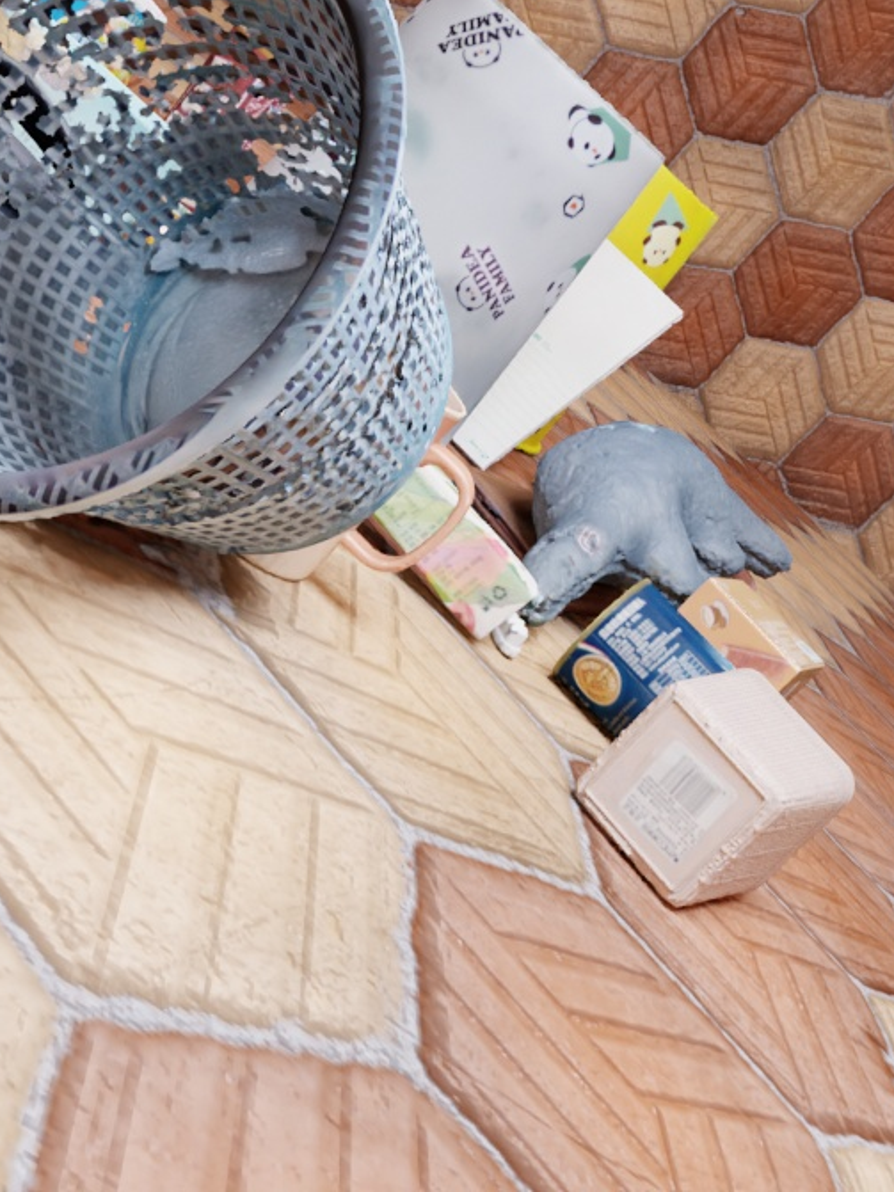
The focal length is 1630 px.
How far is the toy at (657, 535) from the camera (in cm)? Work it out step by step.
Endpoints: (523, 557), (792, 557)
Real span ≈ 17.3 cm
Span in pixels = 792 − 523 = 269 px
Depth = focal length × real span / span in pixels = 1630 × 17.3 / 269 = 104.8 cm
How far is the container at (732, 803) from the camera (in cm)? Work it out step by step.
Endpoints: (631, 862), (796, 711)
Real span ≈ 10.9 cm
Span in pixels = √((796 − 631)² + (862 − 711)²) = 224 px
Depth = focal length × real span / span in pixels = 1630 × 10.9 / 224 = 79.3 cm
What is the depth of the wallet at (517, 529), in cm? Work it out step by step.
Endpoints: (478, 471), (602, 609)
Real span ≈ 12.3 cm
Span in pixels = √((602 − 478)² + (609 − 471)²) = 186 px
Depth = focal length × real span / span in pixels = 1630 × 12.3 / 186 = 107.8 cm
